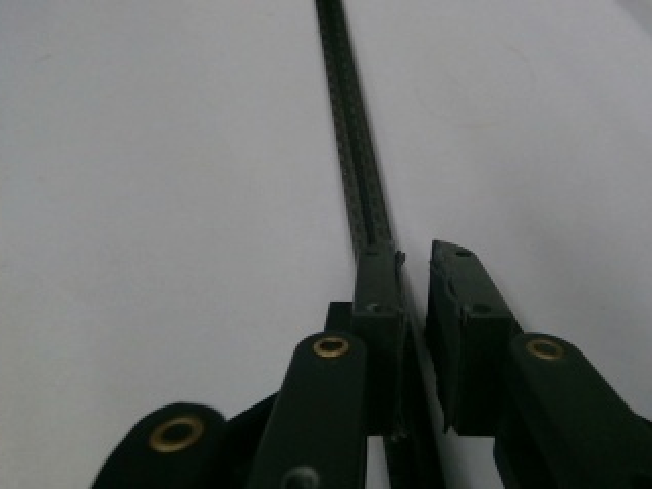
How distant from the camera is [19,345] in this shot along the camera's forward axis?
0.437 feet

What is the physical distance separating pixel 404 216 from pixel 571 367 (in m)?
0.068

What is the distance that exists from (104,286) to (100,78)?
0.277 ft

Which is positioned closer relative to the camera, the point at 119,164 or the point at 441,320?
the point at 441,320

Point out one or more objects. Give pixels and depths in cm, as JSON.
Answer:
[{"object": "chopsticks", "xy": [349, 123], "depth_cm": 14.2}]

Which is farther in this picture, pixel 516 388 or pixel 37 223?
pixel 37 223

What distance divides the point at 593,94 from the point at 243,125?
0.112 metres

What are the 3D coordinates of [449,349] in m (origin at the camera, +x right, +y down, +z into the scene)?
(0.021, 0.018, 0.073)

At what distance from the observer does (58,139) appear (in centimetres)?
16.4

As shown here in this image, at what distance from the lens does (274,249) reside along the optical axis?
13.0 centimetres

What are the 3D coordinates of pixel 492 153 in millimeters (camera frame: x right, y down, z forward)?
(50, -27, 128)

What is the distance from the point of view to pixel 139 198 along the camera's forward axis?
0.480 ft

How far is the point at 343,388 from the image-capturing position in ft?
0.190

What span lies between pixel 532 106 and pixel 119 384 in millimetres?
143

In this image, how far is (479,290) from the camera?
0.240 ft

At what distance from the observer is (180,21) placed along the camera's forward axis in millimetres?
177

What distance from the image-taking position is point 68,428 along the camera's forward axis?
120 millimetres

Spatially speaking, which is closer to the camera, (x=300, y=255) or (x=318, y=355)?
(x=318, y=355)
